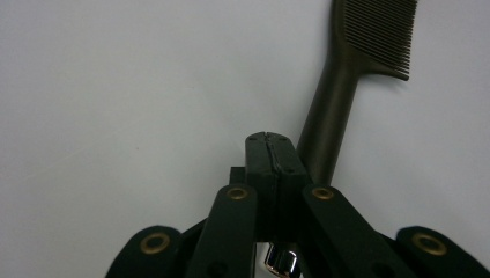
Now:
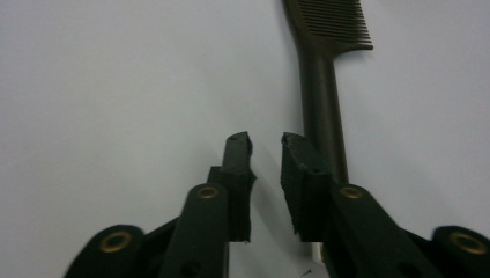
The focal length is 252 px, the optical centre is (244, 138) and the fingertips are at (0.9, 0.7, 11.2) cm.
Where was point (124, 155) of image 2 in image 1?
[133, 172]
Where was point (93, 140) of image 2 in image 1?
[100, 156]
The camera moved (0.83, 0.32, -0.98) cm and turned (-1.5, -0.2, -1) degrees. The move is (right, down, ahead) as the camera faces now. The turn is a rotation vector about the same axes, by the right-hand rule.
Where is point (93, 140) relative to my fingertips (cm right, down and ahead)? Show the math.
Match in image 1: (100, 156)
Lens distortion: small
Without the rotation = (100, 156) rotated by (1.5, 0.2, 1) degrees = (101, 147)
Parallax in x = 101 - 93 = 8 px, too small to triangulate
Depth by eye ~ 13.2 cm
Right of the camera = (x - centre x) * depth / focal length = (93 - 244) * 13.2 / 252 = -7.9 cm
Down from the camera = (y - centre y) * depth / focal length = (140 - 138) * 13.2 / 252 = 0.1 cm
Offset = (right, down, depth) - fingertips = (-7.9, 0.1, 13.2) - (0.9, 0.7, 11.2) = (-8.8, -0.6, 2.0) cm
Between the fingers? no
